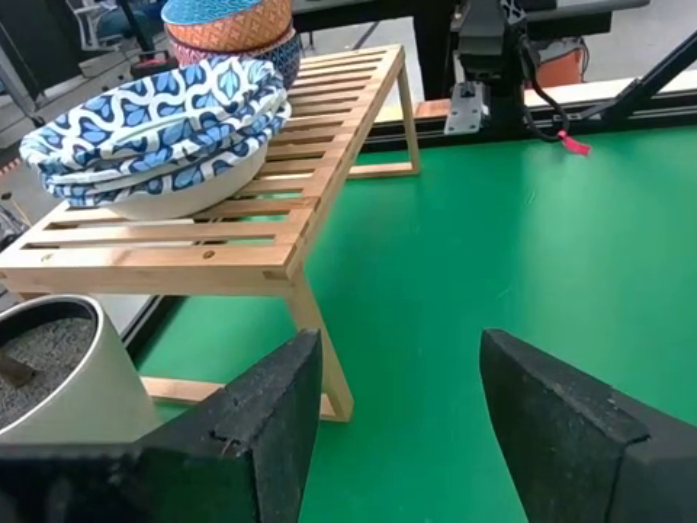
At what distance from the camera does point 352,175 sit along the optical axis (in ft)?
2.213

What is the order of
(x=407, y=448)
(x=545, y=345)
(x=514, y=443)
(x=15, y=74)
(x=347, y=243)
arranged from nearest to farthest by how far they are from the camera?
(x=514, y=443), (x=407, y=448), (x=545, y=345), (x=347, y=243), (x=15, y=74)

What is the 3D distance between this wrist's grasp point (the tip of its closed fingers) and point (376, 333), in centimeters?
33.5

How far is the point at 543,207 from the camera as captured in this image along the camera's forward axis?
525 millimetres

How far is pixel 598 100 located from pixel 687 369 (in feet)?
1.490

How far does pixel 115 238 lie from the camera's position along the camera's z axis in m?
0.341

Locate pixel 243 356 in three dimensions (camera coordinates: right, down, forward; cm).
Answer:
(-10.1, 9.2, 45.6)

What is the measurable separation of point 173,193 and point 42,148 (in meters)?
0.106

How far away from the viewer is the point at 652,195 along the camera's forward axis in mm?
496

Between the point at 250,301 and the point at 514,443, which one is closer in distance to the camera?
the point at 514,443

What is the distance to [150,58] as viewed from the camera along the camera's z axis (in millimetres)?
3798

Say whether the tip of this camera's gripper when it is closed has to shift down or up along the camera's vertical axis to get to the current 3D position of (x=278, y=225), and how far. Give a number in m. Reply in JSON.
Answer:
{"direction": "up", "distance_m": 0.043}

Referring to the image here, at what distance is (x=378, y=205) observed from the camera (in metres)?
0.609

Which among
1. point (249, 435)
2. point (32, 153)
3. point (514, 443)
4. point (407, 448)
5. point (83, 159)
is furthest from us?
point (407, 448)

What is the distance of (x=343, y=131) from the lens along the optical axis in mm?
394

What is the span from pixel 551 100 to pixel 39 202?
338.1 centimetres

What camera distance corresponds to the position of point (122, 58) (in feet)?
16.755

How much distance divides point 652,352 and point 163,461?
408mm

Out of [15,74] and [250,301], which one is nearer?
[250,301]

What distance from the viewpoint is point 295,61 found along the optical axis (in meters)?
0.458

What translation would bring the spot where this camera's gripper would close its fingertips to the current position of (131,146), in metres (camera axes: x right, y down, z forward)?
(-0.138, -0.087, 0.165)

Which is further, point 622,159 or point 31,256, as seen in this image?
point 622,159

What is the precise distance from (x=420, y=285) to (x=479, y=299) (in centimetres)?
6.3

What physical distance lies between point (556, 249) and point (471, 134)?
26.4 cm

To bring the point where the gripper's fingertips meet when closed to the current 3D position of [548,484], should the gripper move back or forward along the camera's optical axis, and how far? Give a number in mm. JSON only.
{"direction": "back", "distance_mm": 33}

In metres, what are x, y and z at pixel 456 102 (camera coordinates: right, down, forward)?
(0.173, -0.253, 0.746)

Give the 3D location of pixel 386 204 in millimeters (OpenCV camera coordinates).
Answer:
(50, -73, 604)
